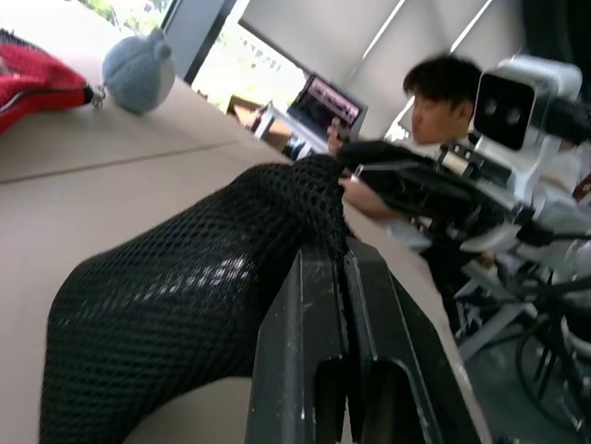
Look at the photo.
(1) Quick one: depth of the person seen at x=443, y=92 in metres?
Solution: 0.921
(2) Say which is nearer to the lens: point x=100, y=129 or point x=154, y=101.
Solution: point x=100, y=129
(3) Can you tell how far point x=49, y=83 is from the camera in metres?
Solution: 0.270
(4) distance from camera to point x=171, y=384 in metres?
Solution: 0.106
(5) How far from the camera would you say point x=433, y=169 is in metres?
Solution: 0.212
